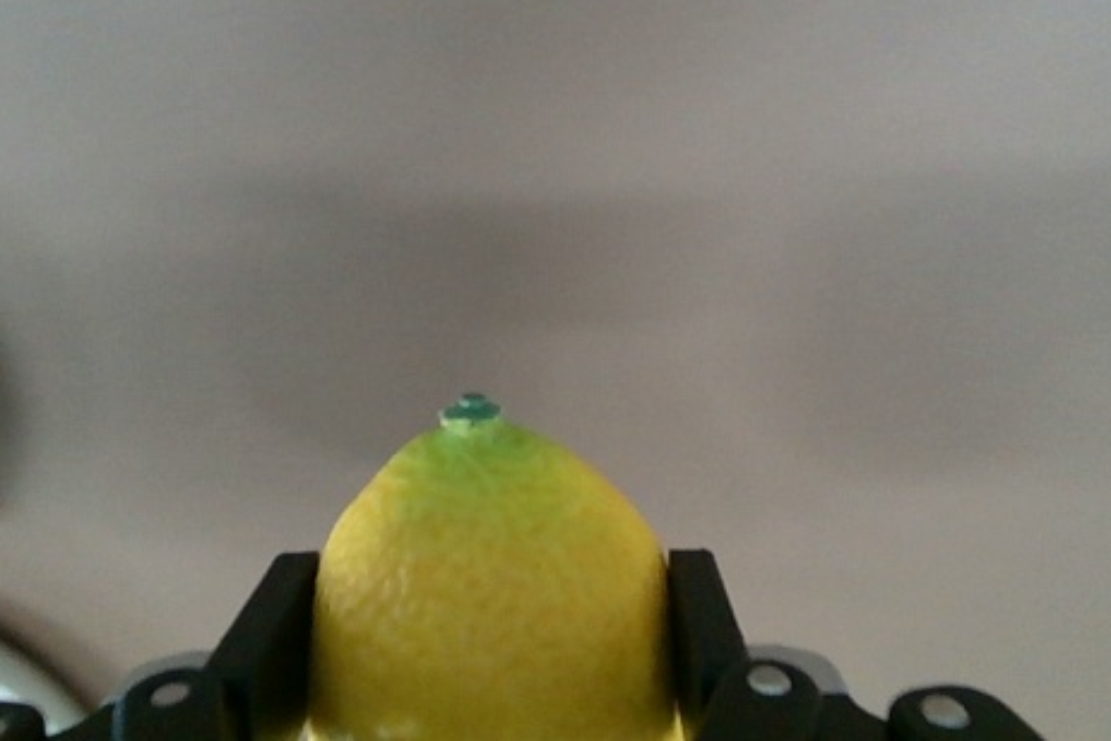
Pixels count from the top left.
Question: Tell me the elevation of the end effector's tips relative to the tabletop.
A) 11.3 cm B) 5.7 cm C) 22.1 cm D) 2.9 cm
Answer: A) 11.3 cm

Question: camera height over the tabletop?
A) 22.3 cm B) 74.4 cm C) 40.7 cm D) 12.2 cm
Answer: A) 22.3 cm

